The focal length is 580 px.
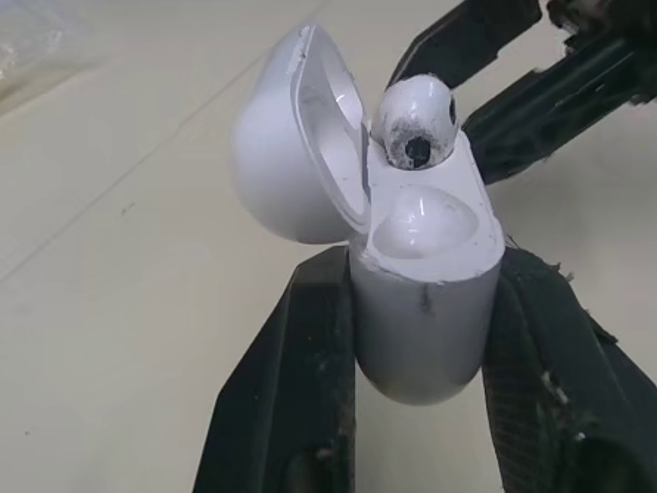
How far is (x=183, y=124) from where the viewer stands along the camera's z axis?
397 mm

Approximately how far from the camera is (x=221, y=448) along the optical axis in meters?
0.063

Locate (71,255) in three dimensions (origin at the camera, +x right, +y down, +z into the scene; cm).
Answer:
(-12.5, 0.4, 29.0)

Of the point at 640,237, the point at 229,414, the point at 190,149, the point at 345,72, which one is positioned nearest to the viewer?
the point at 229,414

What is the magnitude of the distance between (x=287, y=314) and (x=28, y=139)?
39.8 centimetres

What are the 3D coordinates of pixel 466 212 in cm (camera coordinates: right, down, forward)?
(1.9, -0.5, 7.9)

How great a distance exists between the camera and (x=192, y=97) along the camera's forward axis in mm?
431

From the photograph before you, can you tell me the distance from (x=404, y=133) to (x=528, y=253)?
0.086ft

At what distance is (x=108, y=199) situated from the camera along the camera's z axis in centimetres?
32.8

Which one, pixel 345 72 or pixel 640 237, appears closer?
pixel 345 72

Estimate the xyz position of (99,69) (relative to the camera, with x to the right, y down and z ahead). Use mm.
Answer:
(-196, -152, 497)

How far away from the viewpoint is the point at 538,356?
65 mm

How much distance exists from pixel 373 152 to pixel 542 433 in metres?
0.051

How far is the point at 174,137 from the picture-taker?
0.382 meters

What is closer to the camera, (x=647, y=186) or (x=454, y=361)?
(x=454, y=361)

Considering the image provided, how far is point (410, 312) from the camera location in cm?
7.4

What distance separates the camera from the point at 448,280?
0.232ft

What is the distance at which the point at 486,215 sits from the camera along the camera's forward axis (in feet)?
0.262

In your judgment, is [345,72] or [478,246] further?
[345,72]

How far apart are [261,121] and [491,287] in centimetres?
3.7

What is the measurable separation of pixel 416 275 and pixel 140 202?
0.909ft

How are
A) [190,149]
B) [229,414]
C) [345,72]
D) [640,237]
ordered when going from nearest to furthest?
1. [229,414]
2. [345,72]
3. [640,237]
4. [190,149]

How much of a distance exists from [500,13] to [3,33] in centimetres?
45.4
